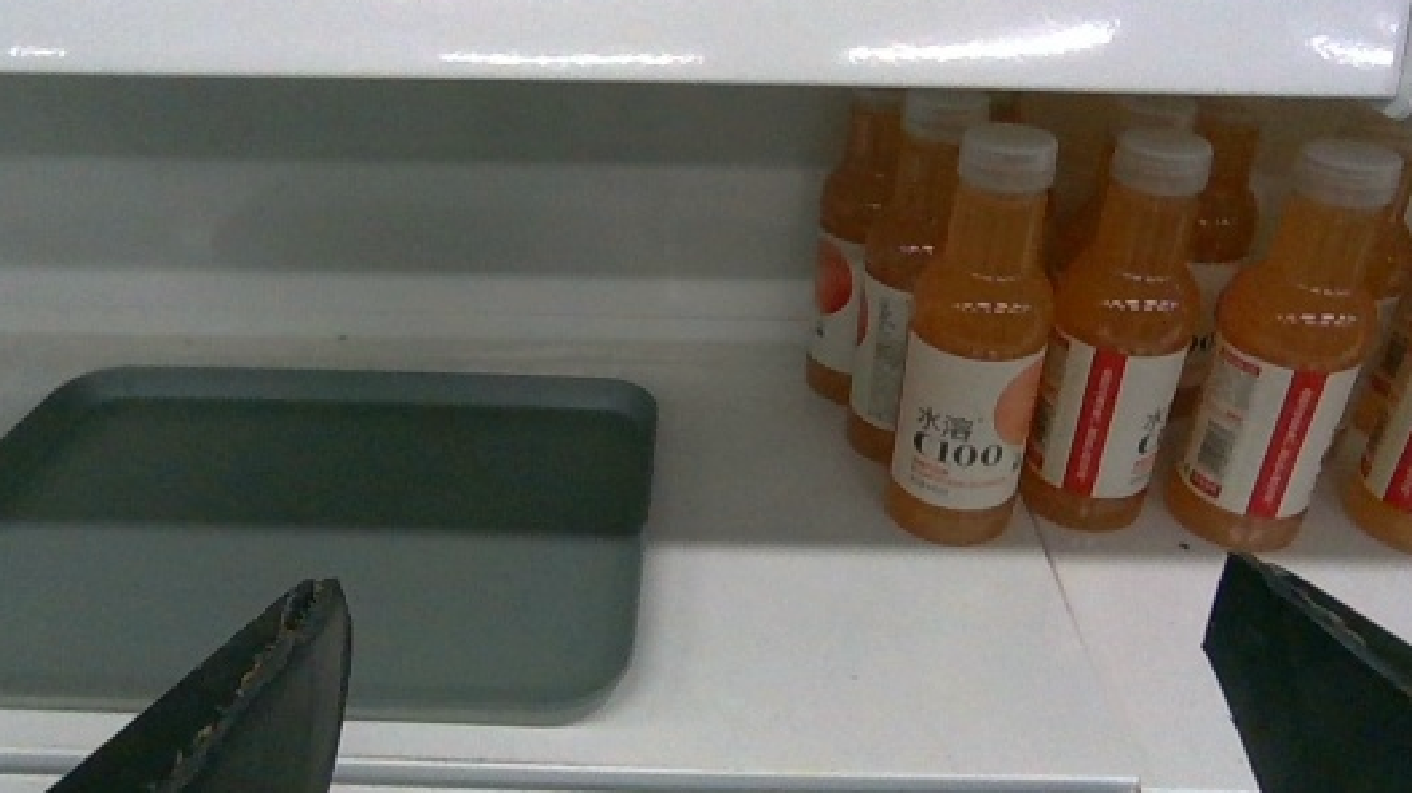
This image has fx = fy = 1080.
Q1. How much is the width of the orange drink bottles near (1115, 360)? (Unit: meters)
A1. 0.062 metres

Q2. What's the physical length of the orange drink bottles near (1115, 360)? (Unit: meters)
A2. 0.194 metres

